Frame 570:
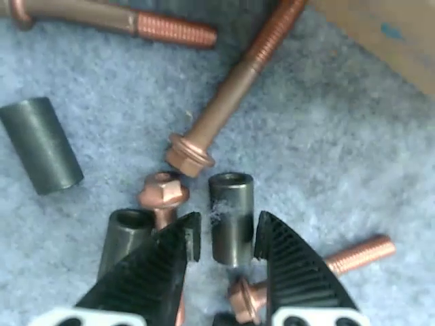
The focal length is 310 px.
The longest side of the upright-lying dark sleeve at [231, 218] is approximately 4 cm.
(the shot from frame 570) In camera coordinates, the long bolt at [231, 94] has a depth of 11 cm.
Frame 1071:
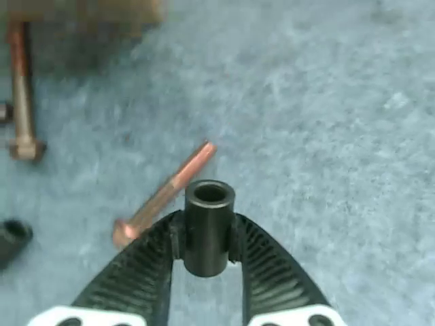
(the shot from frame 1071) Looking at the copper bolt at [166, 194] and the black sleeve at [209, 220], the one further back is the copper bolt.
